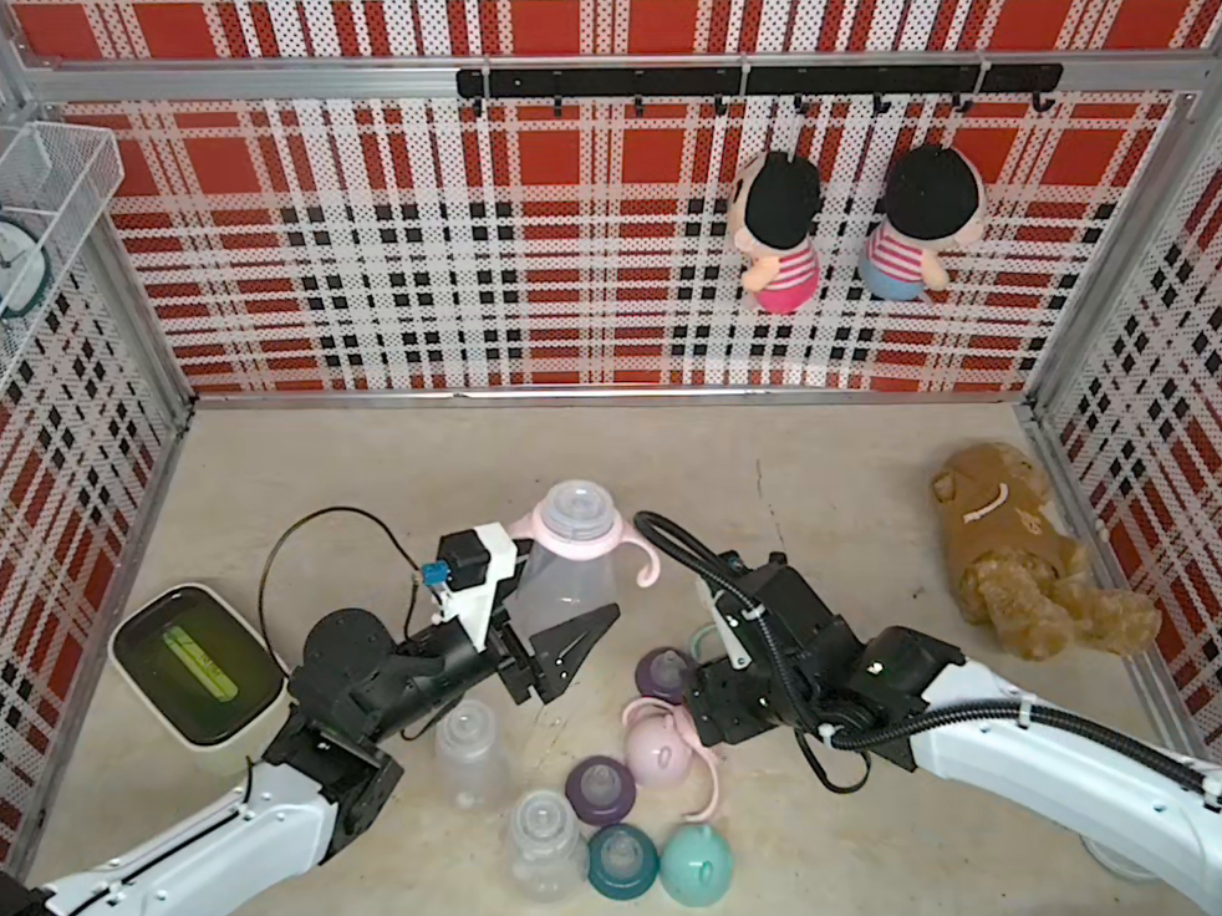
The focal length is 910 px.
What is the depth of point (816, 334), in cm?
123.8
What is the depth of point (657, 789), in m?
0.89
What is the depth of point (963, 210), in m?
0.93
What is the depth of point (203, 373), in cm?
125.8
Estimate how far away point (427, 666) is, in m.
0.66
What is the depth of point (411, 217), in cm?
107.6
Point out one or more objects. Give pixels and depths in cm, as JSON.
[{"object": "purple nipple ring", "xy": [601, 788], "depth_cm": 87.5}, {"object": "doll with blue pants", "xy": [933, 196], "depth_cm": 93.7}, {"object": "mint green bottle cap", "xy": [697, 865], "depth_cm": 80.7}, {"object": "doll with pink pants", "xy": [774, 213], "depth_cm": 96.5}]
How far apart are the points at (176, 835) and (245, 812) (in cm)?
4.5
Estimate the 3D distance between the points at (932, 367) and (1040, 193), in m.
0.27
